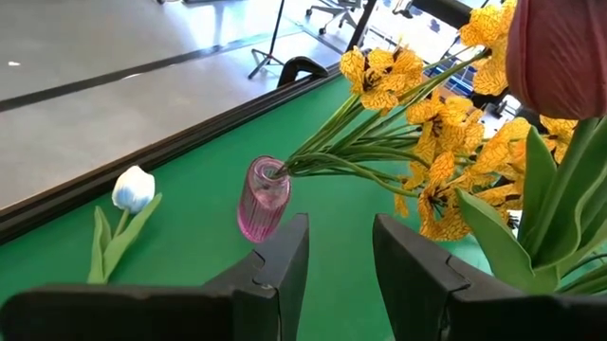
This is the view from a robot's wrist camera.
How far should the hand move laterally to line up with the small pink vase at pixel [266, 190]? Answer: 4.8 cm to the left.
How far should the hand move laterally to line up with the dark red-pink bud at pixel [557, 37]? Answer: 6.3 cm to the right.
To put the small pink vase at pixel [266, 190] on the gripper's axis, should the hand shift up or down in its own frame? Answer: Down.
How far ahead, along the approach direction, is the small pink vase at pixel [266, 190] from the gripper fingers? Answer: About 17.3 cm.
